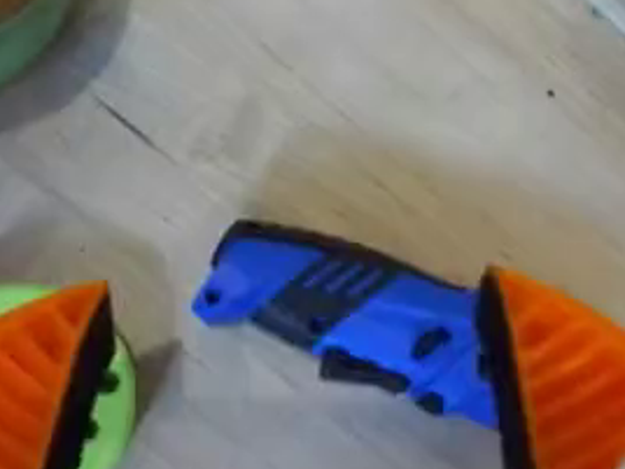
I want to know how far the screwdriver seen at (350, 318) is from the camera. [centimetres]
I'd estimate 32.3 centimetres.

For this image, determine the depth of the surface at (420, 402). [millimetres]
It's roughly 338 millimetres from the lens.

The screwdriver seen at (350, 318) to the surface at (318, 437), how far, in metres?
Straight line: 0.058 metres.

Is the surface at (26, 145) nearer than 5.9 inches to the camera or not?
No

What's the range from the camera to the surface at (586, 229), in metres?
0.389 metres.

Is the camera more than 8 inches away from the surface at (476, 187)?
Yes

